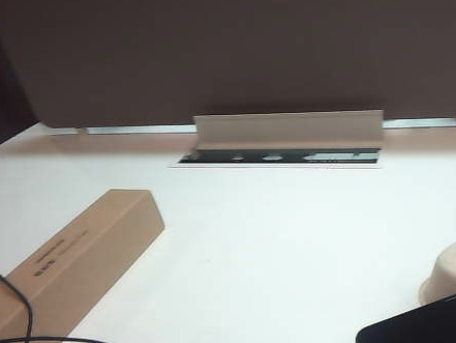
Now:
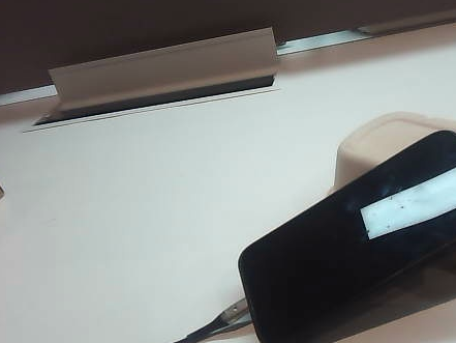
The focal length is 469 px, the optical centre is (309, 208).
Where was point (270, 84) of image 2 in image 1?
[375, 161]
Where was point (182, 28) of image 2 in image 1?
[307, 98]
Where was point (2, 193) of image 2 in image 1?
[163, 226]
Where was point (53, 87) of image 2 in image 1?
[192, 127]
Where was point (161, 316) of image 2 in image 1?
out of view
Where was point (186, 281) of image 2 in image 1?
[311, 340]
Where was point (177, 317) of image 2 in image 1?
out of view
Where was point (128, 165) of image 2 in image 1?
[260, 221]
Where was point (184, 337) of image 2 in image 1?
out of view
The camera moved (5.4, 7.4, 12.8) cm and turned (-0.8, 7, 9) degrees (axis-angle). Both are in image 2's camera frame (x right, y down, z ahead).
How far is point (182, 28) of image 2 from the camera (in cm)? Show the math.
Same point in image 1: (307, 98)
Lens distortion: small
Corrected for the turn = (307, 98) rotated by (0.8, -7, -9) degrees = (231, 96)
Disparity in y = 96 - 28 = 68 px
Pixels from centre = 96 - 208 = -112 px
Depth = (focal length * move down - pixels from centre * move ahead) / disparity = (469 * 7.4 - (-112) * 12.8) / 68 = (3470.6 - (-1433.6)) / 68 = 4904.2 / 68 = 72.1 cm
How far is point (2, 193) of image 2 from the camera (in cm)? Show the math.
Same point in image 1: (163, 226)
Lens distortion: small
Corrected for the turn = (163, 226) rotated by (0.8, -7, -9) degrees = (102, 248)
Disparity in x = 102 - 2 = 100 px
Pixels from centre = 102 - 309 = -207 px
Depth = (focal length * move right - pixels from centre * move ahead) / disparity = (469 * 5.4 - (-207) * 12.8) / 100 = (2532.6 - (-2649.6)) / 100 = 5182.2 / 100 = 51.8 cm
